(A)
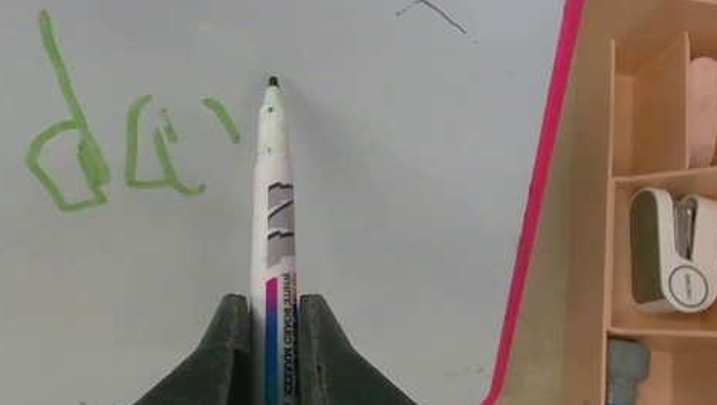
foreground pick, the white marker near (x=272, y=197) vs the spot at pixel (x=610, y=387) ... The white marker near (x=272, y=197).
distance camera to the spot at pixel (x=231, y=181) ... 210 mm.
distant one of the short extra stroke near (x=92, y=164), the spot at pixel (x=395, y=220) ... The spot at pixel (x=395, y=220).
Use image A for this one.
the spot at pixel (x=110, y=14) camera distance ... 170 mm.
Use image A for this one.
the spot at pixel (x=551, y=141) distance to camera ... 235 mm.
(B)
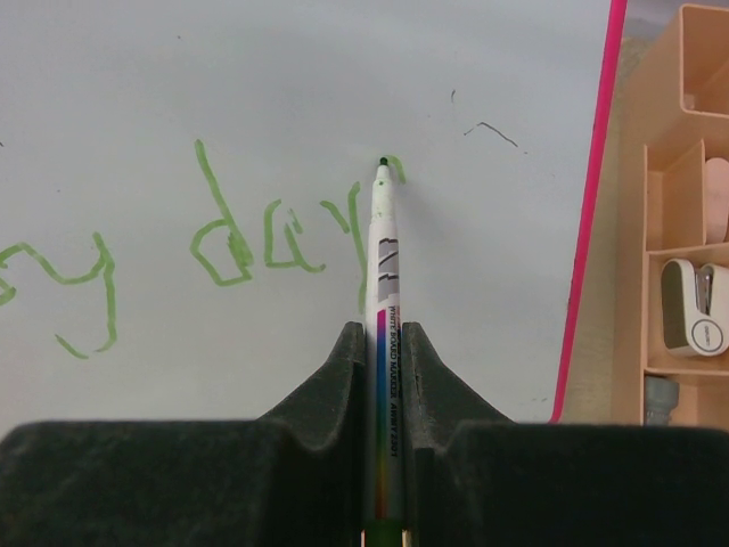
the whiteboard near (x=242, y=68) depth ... 163 mm.
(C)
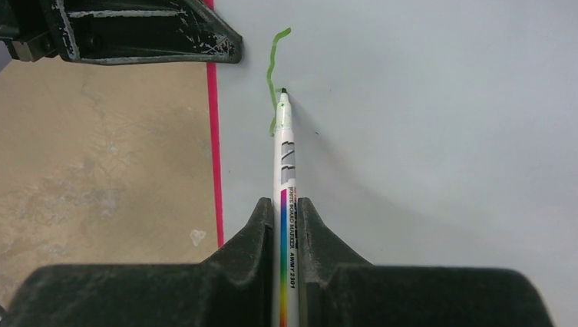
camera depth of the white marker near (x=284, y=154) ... 156 mm.
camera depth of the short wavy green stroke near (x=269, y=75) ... 191 mm.
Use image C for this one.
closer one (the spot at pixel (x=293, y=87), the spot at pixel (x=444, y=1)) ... The spot at pixel (x=444, y=1).
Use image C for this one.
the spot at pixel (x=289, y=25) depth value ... 172 mm.
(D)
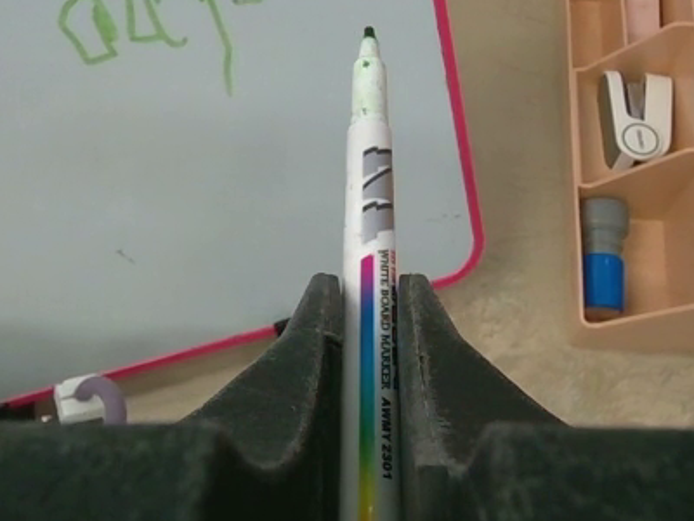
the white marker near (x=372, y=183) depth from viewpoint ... 154 mm.
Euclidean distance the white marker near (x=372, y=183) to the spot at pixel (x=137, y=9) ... 222 mm.
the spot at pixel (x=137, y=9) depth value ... 330 mm.
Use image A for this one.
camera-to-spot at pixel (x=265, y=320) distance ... 123 mm.
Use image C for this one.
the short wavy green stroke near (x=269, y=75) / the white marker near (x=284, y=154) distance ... 59 mm.
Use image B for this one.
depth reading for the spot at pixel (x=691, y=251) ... 310 mm.
